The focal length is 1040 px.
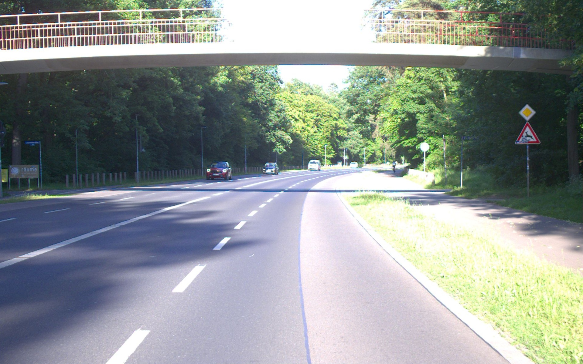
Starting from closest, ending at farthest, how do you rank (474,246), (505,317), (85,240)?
1. (505,317)
2. (474,246)
3. (85,240)

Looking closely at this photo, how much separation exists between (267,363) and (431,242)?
38.2 ft

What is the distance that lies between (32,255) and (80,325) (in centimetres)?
719

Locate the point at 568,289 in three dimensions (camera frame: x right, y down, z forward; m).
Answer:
(3.26, 1.29, 12.16)

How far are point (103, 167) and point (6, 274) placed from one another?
64.9m

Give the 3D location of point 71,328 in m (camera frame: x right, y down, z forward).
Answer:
(-2.01, 1.37, 9.55)

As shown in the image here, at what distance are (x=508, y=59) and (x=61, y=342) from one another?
32964 millimetres

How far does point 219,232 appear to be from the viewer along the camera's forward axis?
2275cm

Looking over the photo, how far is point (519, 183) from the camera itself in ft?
157

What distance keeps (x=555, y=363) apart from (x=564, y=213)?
20764mm

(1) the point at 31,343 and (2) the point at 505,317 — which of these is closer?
(1) the point at 31,343

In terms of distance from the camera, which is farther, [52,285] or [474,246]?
[474,246]

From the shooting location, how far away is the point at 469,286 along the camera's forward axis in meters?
13.0

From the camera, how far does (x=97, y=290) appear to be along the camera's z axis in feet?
40.9

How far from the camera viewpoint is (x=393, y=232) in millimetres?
22958

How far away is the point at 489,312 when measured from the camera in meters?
10.8

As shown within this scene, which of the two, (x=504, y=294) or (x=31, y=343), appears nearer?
(x=31, y=343)

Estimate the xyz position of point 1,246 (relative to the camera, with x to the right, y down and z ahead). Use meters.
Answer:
(-5.08, 1.20, 18.37)

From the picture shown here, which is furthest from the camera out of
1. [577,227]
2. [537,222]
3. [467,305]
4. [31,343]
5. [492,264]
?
[537,222]

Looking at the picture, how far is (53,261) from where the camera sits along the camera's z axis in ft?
52.9

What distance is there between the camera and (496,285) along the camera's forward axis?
12.6 m

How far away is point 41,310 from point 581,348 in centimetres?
544

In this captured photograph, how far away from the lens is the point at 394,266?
619 inches
